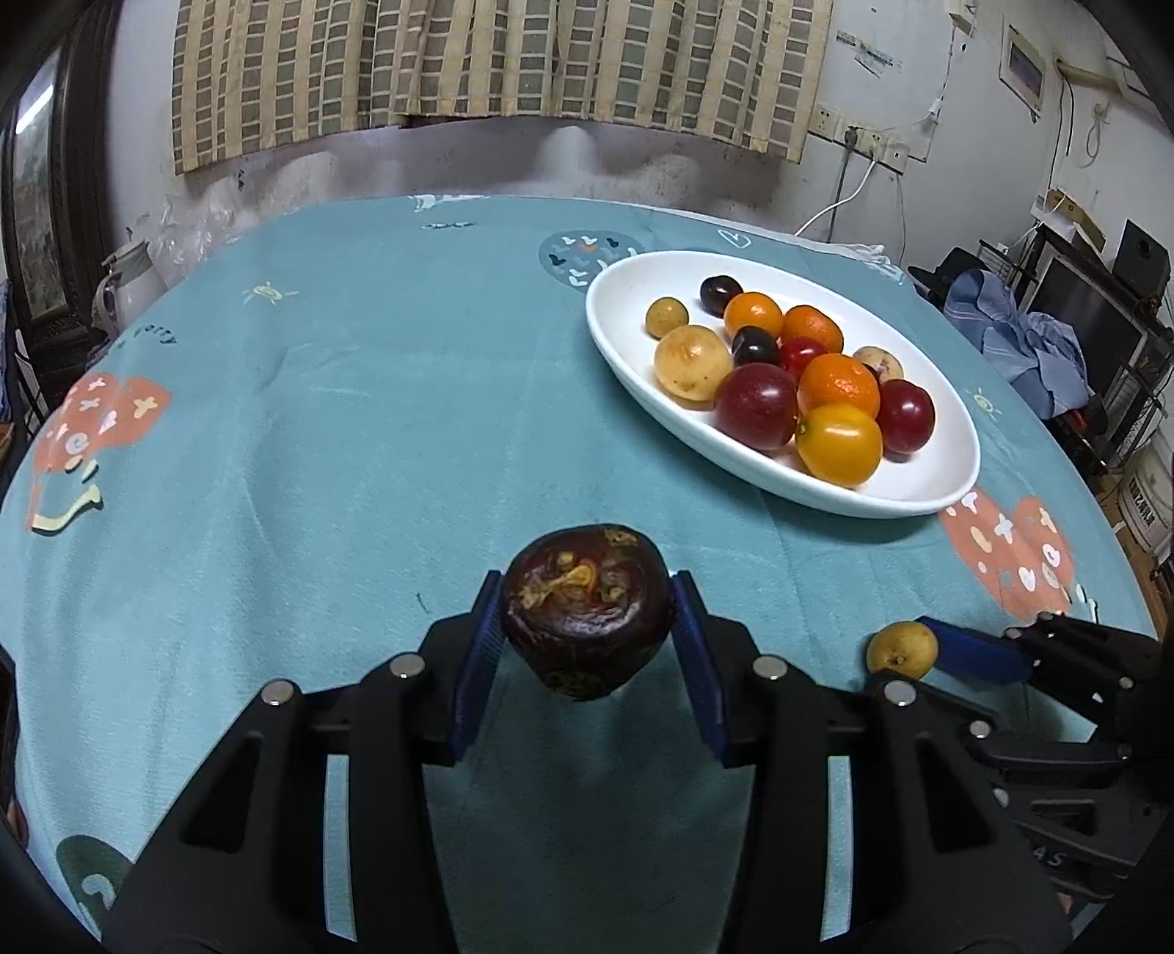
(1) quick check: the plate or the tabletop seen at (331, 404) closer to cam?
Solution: the tabletop
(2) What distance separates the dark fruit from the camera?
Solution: ~10.1 cm
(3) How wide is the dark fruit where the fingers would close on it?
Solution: ~4.4 cm
